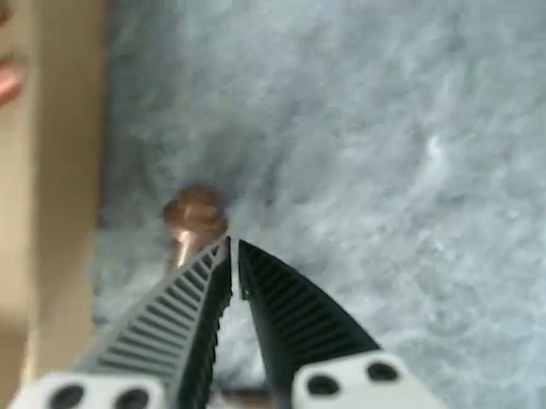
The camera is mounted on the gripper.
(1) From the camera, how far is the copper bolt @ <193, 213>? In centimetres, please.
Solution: 11.5
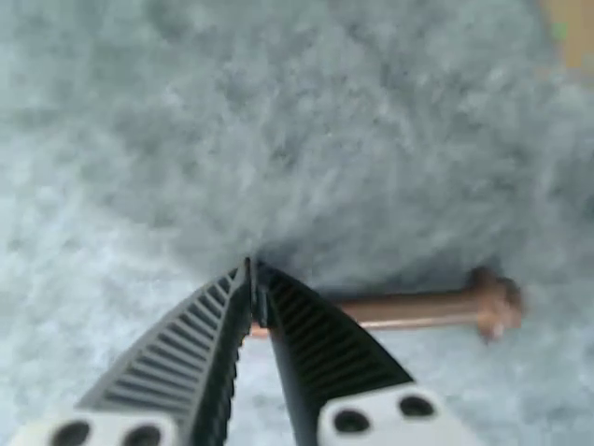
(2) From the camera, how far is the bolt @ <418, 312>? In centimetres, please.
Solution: 12.9
